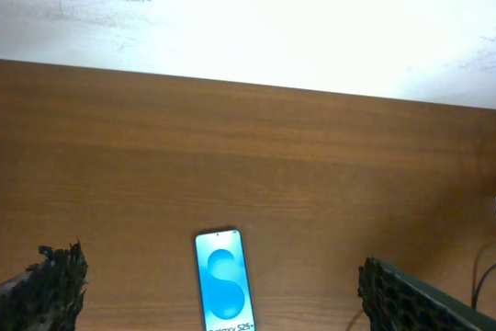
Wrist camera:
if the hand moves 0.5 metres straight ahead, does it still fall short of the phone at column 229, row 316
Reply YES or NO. NO
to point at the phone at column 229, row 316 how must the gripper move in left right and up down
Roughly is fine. right 0.00 metres / down 0.33 metres
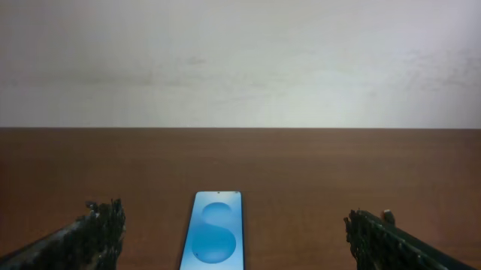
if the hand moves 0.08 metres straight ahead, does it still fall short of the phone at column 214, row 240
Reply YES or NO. YES
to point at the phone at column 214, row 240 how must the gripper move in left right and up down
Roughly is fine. left 0.03 metres / down 0.18 metres
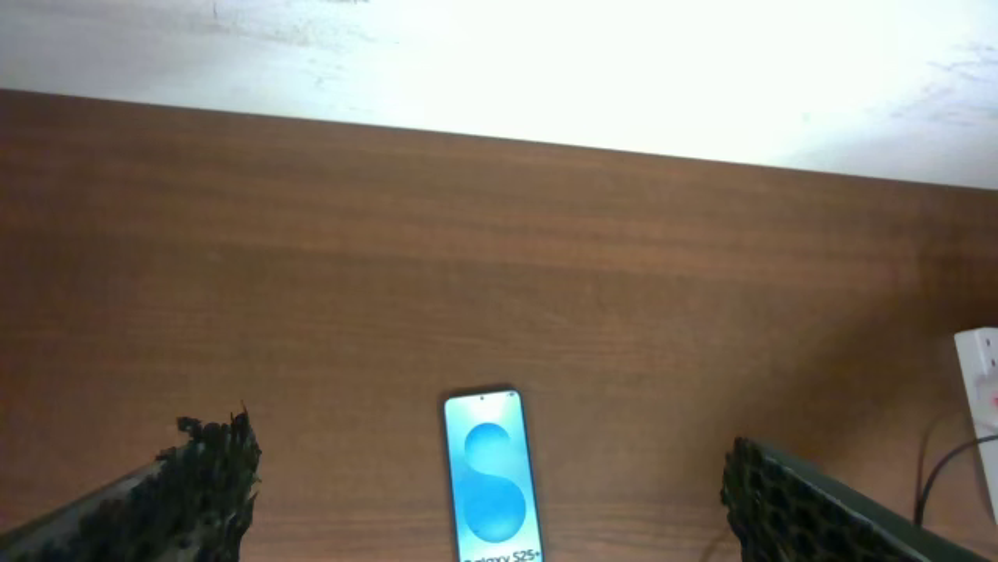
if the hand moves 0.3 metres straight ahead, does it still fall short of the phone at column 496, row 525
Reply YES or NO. NO
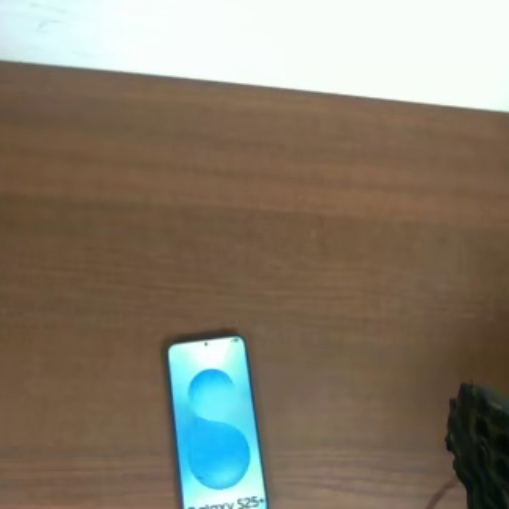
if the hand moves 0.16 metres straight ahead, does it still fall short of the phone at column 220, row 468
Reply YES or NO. YES
